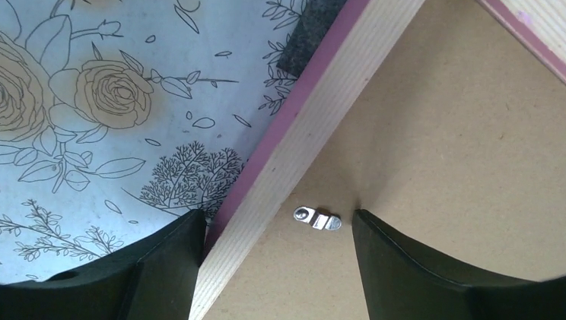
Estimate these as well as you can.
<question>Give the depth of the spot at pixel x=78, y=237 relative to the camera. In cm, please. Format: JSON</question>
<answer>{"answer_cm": 14.8}</answer>
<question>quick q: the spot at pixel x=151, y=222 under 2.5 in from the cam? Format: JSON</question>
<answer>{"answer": false}</answer>
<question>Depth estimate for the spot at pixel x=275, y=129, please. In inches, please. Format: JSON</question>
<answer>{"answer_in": 5.1}</answer>
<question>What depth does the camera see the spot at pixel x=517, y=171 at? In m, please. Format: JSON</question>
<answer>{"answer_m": 0.155}</answer>
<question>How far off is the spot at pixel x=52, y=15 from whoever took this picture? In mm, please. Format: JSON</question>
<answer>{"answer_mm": 107}</answer>
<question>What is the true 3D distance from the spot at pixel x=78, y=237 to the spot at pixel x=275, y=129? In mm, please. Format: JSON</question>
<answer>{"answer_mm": 104}</answer>
